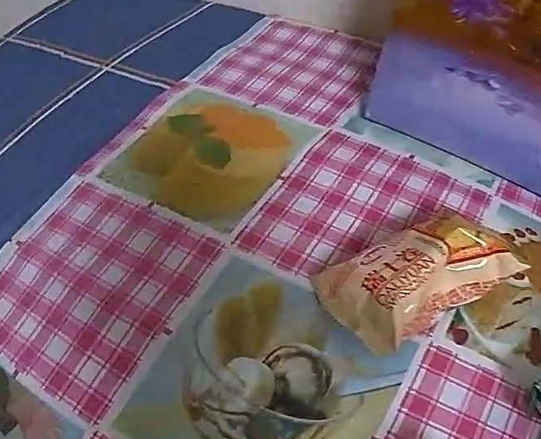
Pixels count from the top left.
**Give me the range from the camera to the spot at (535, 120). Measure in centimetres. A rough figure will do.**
about 29 cm

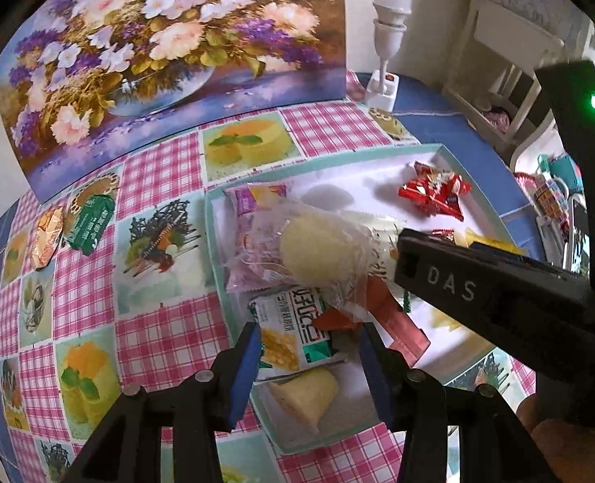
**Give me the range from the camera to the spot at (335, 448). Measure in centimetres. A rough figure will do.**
about 14 cm

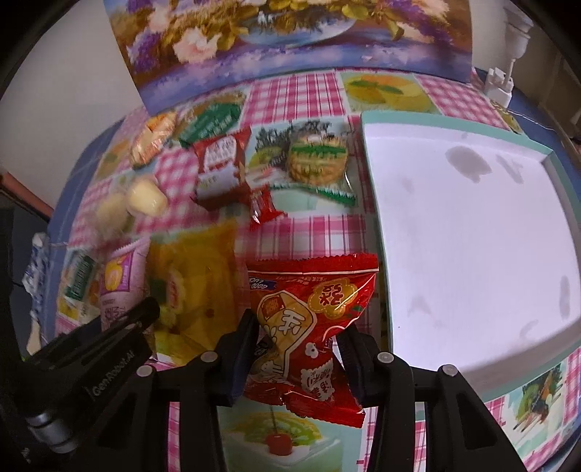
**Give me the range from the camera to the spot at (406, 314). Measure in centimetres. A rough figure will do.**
about 13 cm

